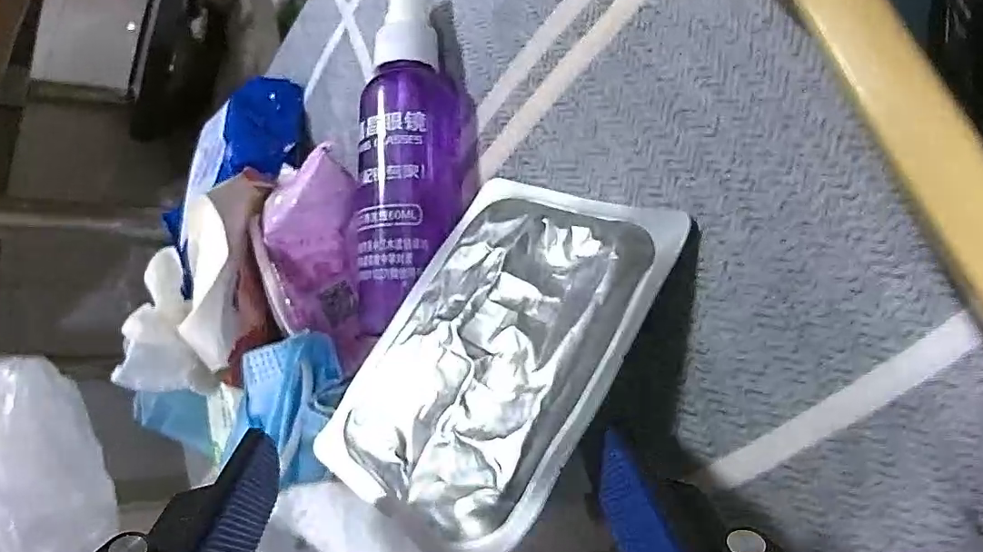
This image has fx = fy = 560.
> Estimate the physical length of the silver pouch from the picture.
3.6 in
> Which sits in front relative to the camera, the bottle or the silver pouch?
the silver pouch
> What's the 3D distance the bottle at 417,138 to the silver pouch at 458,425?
3.5 in
